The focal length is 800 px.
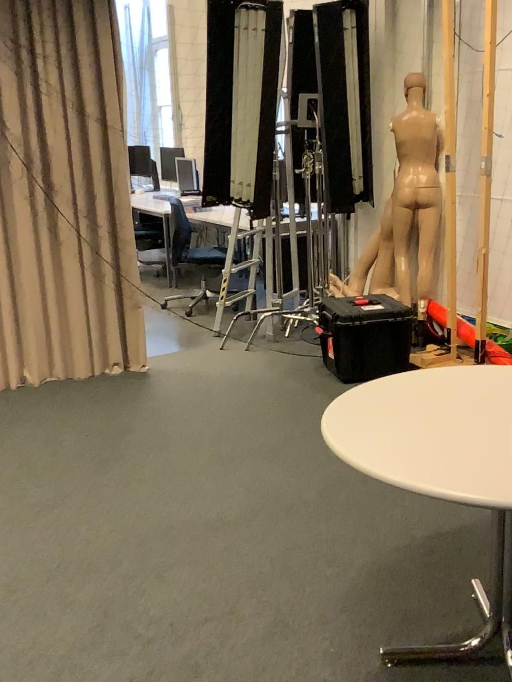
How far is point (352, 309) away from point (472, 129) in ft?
4.12

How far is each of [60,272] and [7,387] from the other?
2.50ft

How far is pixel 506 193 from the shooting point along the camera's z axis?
4.84 metres

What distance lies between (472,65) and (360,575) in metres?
3.16

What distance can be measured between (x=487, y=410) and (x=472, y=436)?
0.62 feet

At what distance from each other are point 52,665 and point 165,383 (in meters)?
2.53

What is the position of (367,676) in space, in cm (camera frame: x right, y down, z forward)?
(31, 93, 221)

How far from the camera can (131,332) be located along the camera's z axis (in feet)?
16.3

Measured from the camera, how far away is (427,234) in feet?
16.0

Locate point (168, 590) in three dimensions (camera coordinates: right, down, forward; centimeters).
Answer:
(-29, 83, 267)

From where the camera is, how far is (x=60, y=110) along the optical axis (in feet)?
15.0

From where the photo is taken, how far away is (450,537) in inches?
114

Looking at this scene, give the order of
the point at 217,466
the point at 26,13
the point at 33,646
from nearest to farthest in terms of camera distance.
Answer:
1. the point at 33,646
2. the point at 217,466
3. the point at 26,13

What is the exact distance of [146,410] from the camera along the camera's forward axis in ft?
14.2

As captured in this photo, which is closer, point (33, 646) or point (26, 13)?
point (33, 646)

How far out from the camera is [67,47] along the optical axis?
452 centimetres

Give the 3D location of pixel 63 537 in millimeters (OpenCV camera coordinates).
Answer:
(-727, 745, 3028)

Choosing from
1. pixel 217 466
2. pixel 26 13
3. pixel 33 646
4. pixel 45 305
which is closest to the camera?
pixel 33 646

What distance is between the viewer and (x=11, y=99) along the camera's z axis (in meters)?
4.45

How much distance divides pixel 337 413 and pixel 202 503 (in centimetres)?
125

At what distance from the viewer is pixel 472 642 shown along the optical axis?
2278 mm
